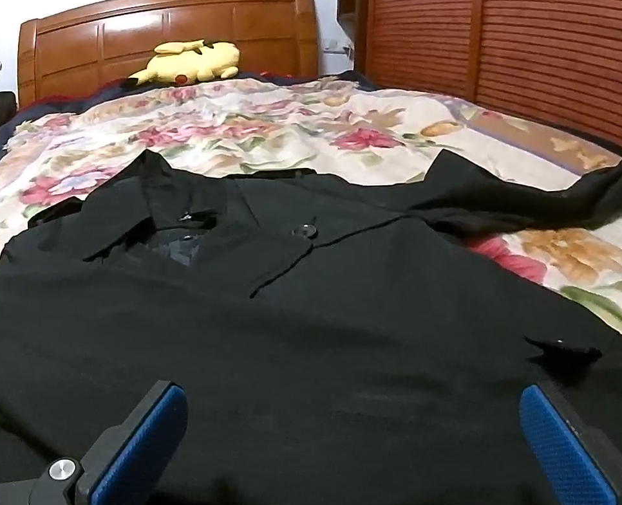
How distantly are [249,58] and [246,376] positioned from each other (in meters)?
1.684

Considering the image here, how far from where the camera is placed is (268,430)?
16.7 cm

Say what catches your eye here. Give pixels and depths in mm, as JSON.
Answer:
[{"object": "bed", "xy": [490, 145], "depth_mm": 609}, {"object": "black coat", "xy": [297, 345], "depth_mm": 236}, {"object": "soft-looking floral blanket", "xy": [246, 127], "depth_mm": 819}, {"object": "yellow plush toy", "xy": [187, 62], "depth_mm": 1386}]

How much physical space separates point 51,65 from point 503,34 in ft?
5.501

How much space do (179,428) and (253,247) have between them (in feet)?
0.853

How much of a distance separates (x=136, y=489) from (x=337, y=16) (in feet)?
6.519

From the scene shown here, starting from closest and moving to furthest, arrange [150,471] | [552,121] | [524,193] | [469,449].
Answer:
[150,471] < [469,449] < [524,193] < [552,121]

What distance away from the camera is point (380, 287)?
0.292 m

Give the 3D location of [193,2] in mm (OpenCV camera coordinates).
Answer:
(-534, -1084, 1428)

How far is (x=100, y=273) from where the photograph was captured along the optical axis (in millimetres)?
300

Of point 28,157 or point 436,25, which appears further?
point 436,25

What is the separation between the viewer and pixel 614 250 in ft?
1.125

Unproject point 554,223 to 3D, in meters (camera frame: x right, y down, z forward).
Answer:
(0.269, -0.036, 0.384)

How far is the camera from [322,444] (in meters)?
0.155

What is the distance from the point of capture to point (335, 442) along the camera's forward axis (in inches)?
6.13

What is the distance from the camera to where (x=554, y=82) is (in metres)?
0.732

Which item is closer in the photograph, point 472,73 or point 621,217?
point 621,217

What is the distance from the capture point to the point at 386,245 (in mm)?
343
